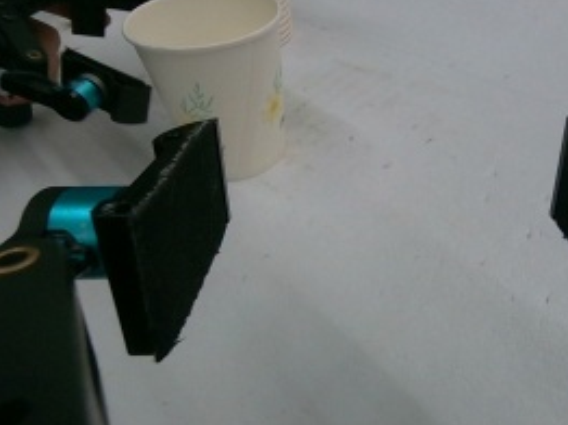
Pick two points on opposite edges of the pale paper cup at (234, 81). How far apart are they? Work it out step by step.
Physical size ≈ 5.8 cm
Opposite edges: (155, 86), (280, 79)
Size in the image = √((280 - 155)² + (86 - 79)²) = 125 px
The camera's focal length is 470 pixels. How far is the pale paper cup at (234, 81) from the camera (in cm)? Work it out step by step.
Depth = focal length × physical size / size in the image = 470 × 5.8 / 125 = 21.8 cm
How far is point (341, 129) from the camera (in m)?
0.278
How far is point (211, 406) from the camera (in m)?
0.162
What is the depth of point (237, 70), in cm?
21.0
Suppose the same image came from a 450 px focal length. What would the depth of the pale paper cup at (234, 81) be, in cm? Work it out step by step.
Depth = focal length × physical size / size in the image = 450 × 5.8 / 125 = 20.9 cm
